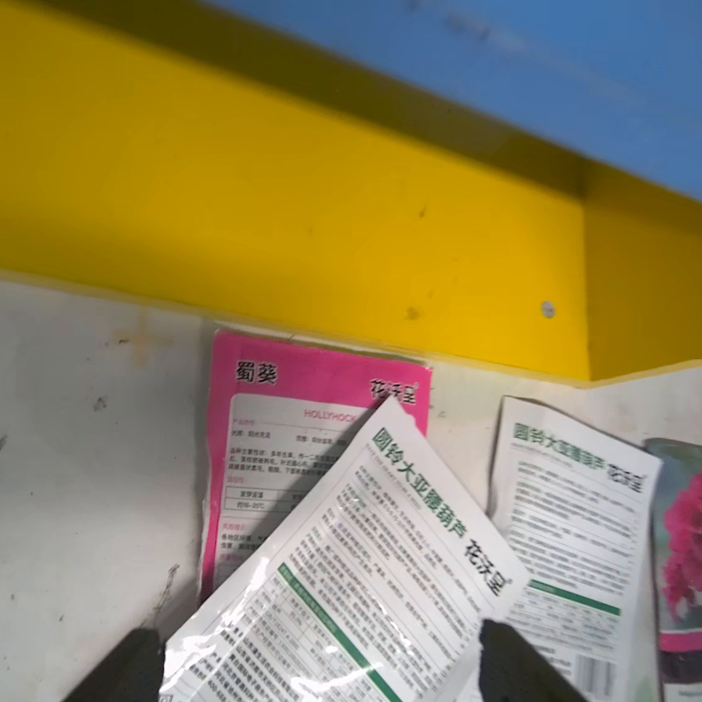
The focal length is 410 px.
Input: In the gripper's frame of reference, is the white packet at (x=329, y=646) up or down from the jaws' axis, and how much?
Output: down 84 millimetres
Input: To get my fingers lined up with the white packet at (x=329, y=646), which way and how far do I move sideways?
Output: right 5 millimetres
